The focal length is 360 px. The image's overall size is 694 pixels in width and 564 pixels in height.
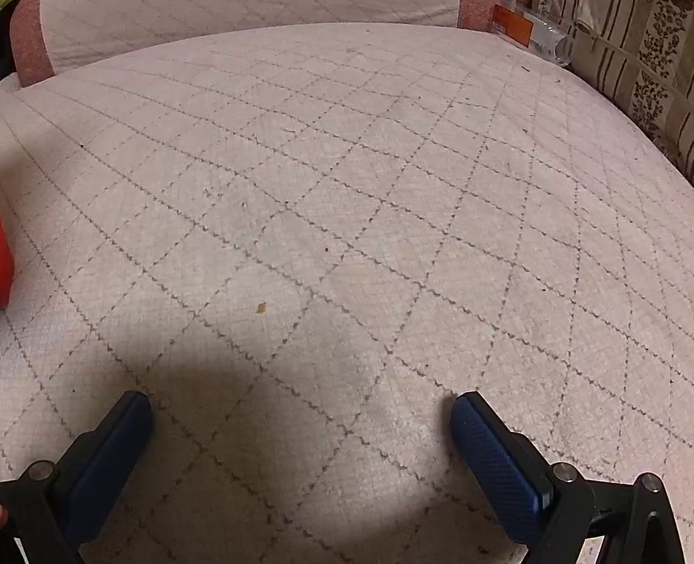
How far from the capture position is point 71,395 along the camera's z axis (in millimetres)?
100

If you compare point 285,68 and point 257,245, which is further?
point 285,68

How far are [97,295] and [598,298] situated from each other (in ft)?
0.76

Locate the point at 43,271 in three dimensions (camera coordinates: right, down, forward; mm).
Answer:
(-148, -6, 131)

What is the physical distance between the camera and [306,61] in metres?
0.28

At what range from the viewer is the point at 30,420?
90 mm

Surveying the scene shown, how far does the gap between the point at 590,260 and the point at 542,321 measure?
0.194 feet

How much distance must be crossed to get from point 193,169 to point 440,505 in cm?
19.2

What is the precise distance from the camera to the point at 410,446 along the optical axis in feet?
0.34

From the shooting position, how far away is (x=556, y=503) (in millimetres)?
58

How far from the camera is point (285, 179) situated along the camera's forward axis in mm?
175

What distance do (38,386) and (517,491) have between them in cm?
16.5

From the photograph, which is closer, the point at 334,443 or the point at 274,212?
the point at 334,443

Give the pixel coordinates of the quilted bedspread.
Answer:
[366,178]

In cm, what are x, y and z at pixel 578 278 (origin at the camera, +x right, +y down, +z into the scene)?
(11.5, -0.2, 15.1)

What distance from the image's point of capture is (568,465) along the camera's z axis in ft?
0.23

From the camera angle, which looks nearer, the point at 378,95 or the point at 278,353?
the point at 278,353

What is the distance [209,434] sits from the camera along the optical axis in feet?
0.33
